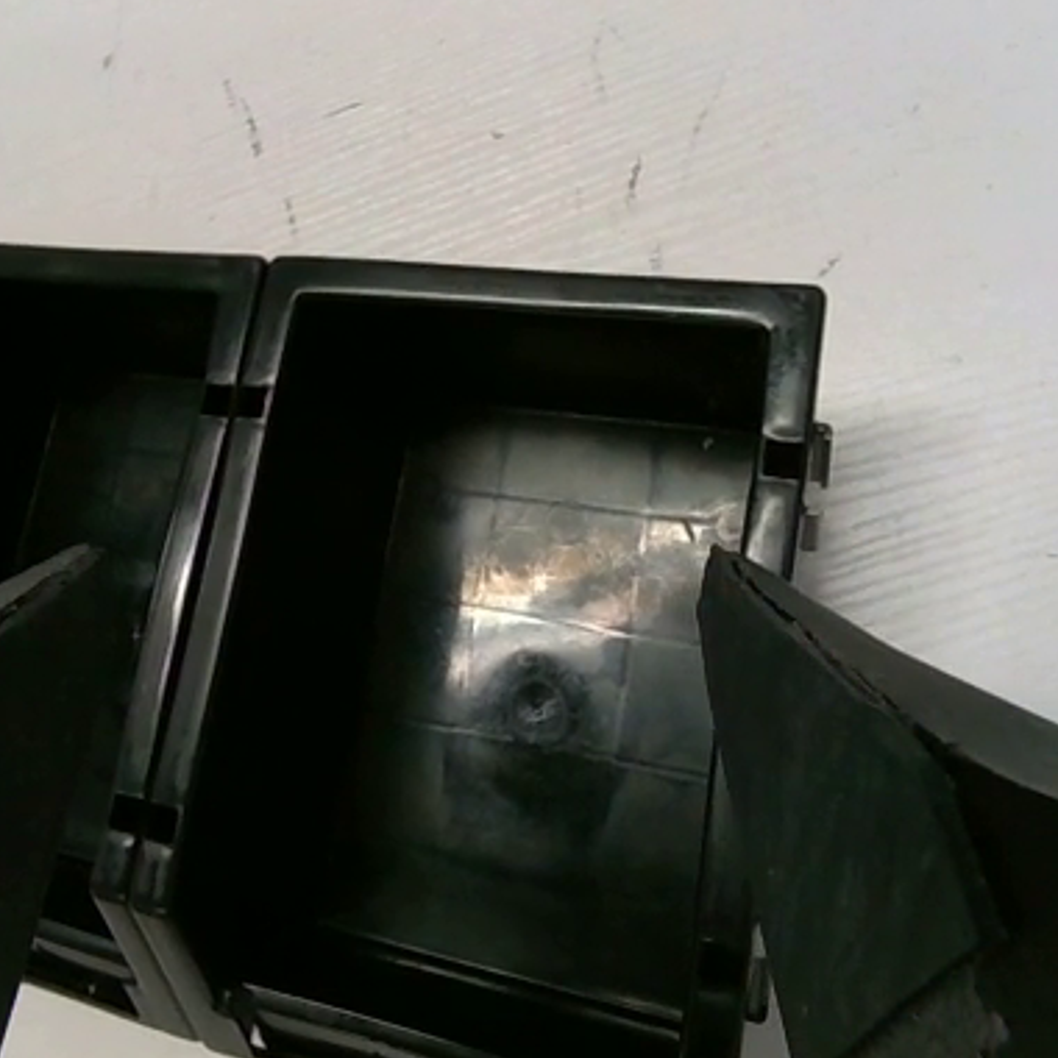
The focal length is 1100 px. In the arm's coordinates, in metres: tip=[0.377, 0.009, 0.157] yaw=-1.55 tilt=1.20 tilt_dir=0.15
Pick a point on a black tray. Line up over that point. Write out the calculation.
Black tray: pixel (533, 288)
Where the gripper would land: (595, 676)
Gap right in the picture ≈ 0.004 m
Gap up in the picture ≈ 0.071 m
Picture right, in the arm's axes = (cos(yaw), sin(yaw)) = (cos(-1.55), sin(-1.55)) = (0.021, -1.000)
Picture up, in the arm's axes = (-sin(yaw), cos(yaw)) = (1.000, 0.021)
Move = gap right × picture right + gap up × picture up = 0.004 × (0.021, -1.000) + 0.071 × (1.000, 0.021) = (0.071, -0.003) m
Goal = tip + move = (0.377, 0.009) + (0.071, -0.003) = (0.448, 0.006) m
Length of the move = √(0.071² + (-0.003)²) = 0.071 m
Lined up to begin with (within 0.02 m)? 0.071 ≥ 0.02, so no
